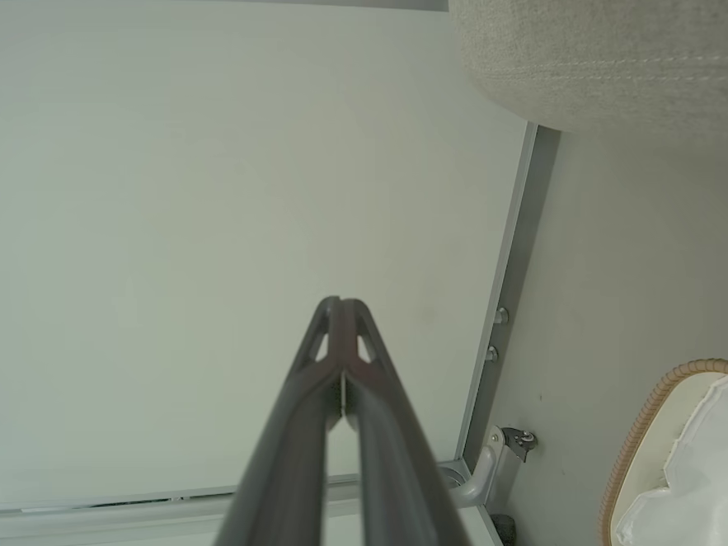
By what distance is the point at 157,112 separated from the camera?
59.9 centimetres

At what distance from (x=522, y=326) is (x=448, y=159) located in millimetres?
405

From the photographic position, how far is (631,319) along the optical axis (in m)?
0.625

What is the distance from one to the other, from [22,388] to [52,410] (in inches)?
2.93

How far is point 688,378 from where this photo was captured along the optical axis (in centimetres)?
38.6

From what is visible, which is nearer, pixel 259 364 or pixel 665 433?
pixel 665 433

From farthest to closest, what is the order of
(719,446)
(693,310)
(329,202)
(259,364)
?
(259,364)
(329,202)
(693,310)
(719,446)

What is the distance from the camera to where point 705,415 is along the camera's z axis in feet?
1.329

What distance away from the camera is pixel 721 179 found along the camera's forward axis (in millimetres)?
498

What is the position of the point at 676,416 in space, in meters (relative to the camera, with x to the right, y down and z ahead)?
(0.312, 0.144, 0.411)

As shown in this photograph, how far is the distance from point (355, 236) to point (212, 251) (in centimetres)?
25.6

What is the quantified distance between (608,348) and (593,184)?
26.6 centimetres

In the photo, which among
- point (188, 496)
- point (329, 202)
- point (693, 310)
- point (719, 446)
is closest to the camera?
point (719, 446)

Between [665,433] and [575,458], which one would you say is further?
[575,458]

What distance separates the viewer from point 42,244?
0.635 metres

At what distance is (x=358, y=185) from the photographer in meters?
0.706

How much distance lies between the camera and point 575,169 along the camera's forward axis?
739 mm

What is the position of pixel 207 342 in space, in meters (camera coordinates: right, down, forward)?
(-0.310, 0.136, 0.774)

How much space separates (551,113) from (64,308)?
796 mm

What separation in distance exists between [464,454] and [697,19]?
1.161 metres

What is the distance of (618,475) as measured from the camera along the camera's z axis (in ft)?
1.449

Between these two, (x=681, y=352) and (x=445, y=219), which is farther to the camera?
(x=445, y=219)

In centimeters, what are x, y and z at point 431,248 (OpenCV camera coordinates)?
(12.6, -4.6, 78.6)
